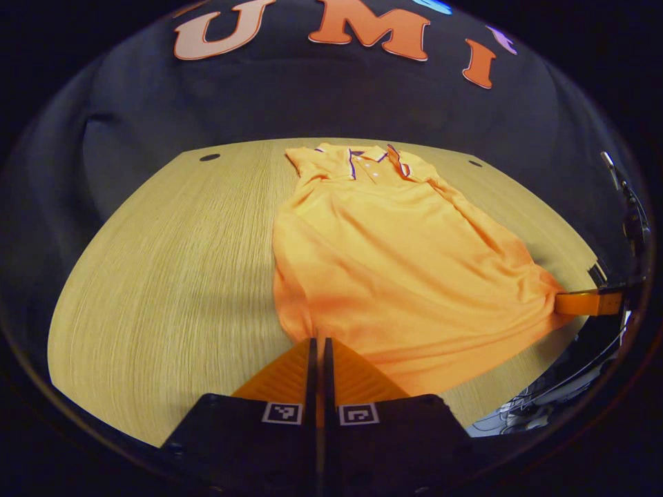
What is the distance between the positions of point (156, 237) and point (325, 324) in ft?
0.838

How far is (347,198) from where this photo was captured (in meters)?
0.304

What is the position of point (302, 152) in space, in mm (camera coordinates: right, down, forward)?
(-59, -236, 436)

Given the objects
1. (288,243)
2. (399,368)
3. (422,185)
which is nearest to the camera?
(399,368)

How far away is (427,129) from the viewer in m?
0.627

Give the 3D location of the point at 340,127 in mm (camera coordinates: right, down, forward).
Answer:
(33, -430, 596)

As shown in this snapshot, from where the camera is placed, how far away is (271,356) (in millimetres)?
142

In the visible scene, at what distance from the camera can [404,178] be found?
386 millimetres

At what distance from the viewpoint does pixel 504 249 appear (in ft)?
0.799

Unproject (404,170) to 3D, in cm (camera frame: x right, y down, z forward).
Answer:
(14.3, -17.3, 39.1)

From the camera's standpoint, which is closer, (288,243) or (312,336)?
(312,336)

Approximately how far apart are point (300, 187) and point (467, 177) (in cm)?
44.5

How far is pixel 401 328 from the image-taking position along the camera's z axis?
16.4 cm

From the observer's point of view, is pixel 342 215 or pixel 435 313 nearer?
pixel 435 313

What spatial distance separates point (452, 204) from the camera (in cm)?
32.4

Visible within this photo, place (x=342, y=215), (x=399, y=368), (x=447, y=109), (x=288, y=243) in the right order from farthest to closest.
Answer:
(x=447, y=109) → (x=342, y=215) → (x=288, y=243) → (x=399, y=368)

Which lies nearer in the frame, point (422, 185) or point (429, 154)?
point (422, 185)

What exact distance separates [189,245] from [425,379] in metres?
0.284

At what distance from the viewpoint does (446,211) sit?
1.012 ft

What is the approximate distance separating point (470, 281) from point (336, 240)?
0.160 metres

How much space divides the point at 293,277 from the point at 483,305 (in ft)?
0.638

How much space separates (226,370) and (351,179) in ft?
1.129

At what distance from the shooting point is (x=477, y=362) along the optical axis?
0.449ft
